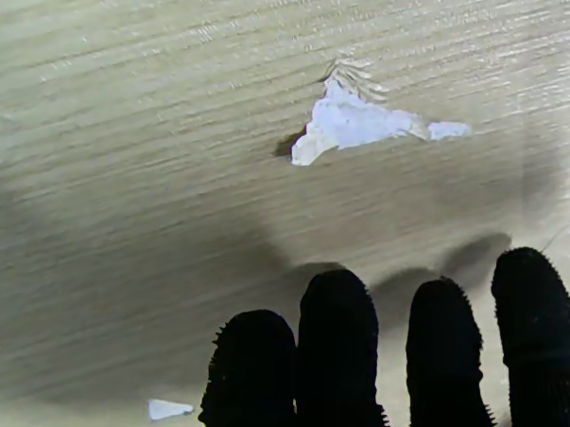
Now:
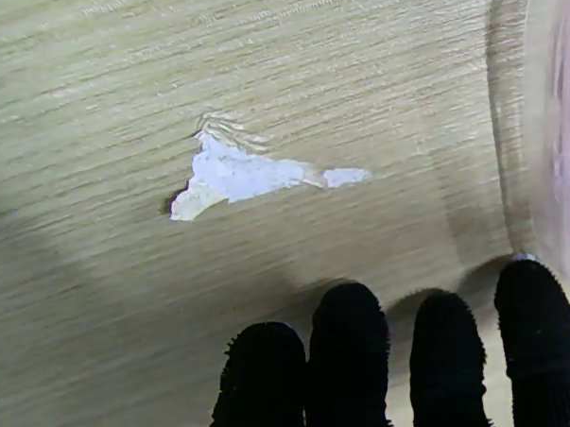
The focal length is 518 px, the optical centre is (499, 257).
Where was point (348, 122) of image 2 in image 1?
[464, 77]
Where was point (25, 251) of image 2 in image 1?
[137, 186]
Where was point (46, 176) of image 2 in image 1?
[173, 112]
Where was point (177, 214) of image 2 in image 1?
[297, 159]
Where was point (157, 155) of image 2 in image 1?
[282, 98]
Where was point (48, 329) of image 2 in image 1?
[142, 264]
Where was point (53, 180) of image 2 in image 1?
[179, 117]
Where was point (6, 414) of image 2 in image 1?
[84, 345]
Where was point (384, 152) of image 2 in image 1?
[489, 109]
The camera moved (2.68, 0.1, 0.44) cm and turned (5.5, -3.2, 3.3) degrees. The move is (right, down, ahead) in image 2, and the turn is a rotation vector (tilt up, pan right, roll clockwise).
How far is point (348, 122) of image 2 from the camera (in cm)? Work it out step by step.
Same point in image 1: (464, 77)
Lens distortion: small
With the camera's turn undone = (464, 77) rotated by (-5.5, 3.2, -3.3) degrees = (485, 133)
Disparity in x = 485 - 348 = 137 px
Pixels from centre = 485 - 499 = -14 px
Depth = (focal length × move right - pixels from centre × move ahead) / disparity = (518 × 2.68 - (-14) × 0.44) / 137 = (1388.24 - (-6.16)) / 137 = 1394.4 / 137 = 10.2 cm
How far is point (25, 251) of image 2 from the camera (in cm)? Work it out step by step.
Same point in image 1: (137, 186)
Lens distortion: too large to triangulate
Depth by eye ≈ 9.7 cm
